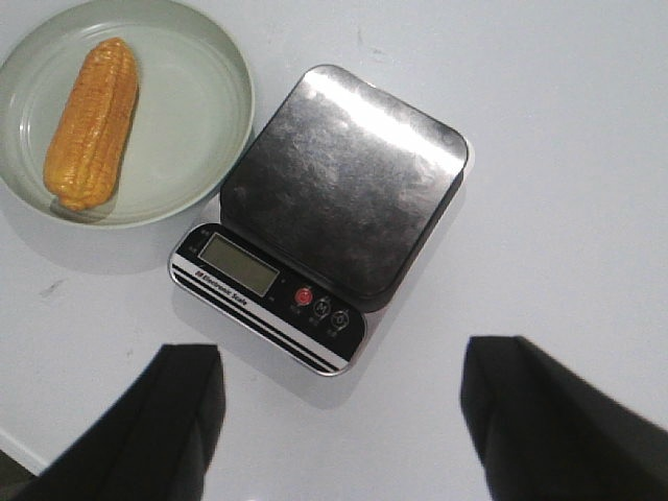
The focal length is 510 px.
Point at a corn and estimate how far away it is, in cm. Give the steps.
Location: (92, 119)
Endpoints: (72, 211), (113, 37)
Size in the image = √((113 − 72)² + (211 − 37)²) = 179 px
Real size ≈ 13.3 cm
Distance from the camera = focal length × real size ÷ size in the image = 510 × 13.3 ÷ 179 = 37.9 cm
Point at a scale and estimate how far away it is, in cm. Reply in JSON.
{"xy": [344, 182], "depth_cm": 35.5}
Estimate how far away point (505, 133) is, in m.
0.41
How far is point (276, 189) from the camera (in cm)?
35.2
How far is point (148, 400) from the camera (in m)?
0.09
